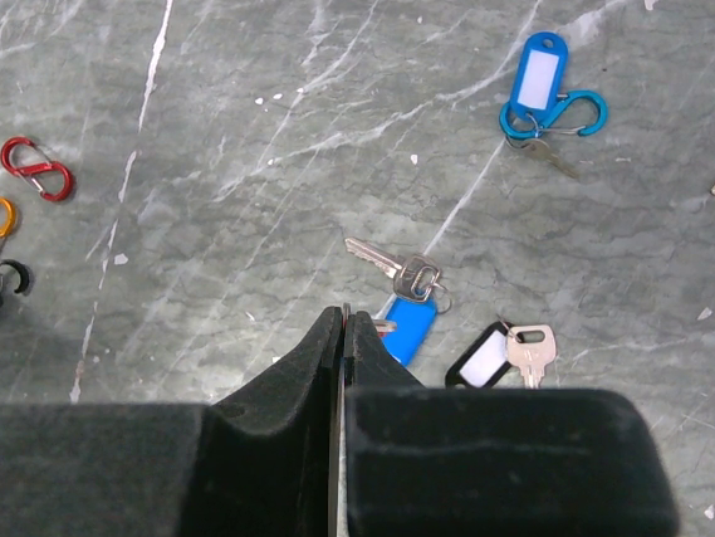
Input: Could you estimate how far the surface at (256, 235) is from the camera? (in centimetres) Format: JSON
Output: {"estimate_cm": 27.4}
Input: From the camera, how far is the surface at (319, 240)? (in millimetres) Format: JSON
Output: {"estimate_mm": 268}
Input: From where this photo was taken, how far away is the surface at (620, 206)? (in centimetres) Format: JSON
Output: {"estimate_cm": 24.1}
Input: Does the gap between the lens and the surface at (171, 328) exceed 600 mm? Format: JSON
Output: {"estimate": false}
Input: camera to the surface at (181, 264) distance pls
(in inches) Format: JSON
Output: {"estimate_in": 11.1}
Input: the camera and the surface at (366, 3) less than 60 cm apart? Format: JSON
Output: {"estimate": true}
